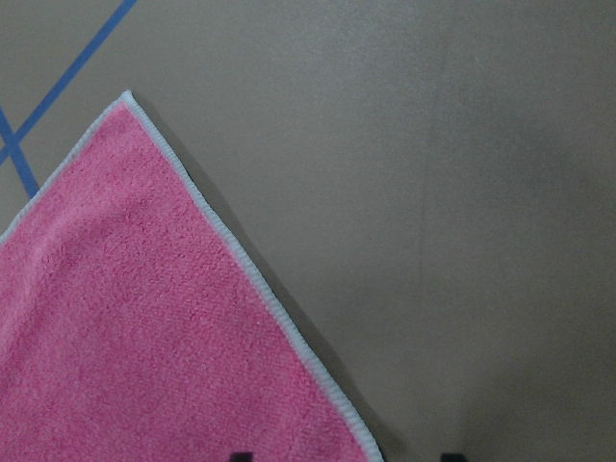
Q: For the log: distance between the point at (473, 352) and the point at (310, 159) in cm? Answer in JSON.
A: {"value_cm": 10.6}
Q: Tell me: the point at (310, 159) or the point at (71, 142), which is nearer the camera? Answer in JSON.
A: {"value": "point at (310, 159)"}
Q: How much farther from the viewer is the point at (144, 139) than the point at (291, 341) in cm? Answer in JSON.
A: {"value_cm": 5.6}
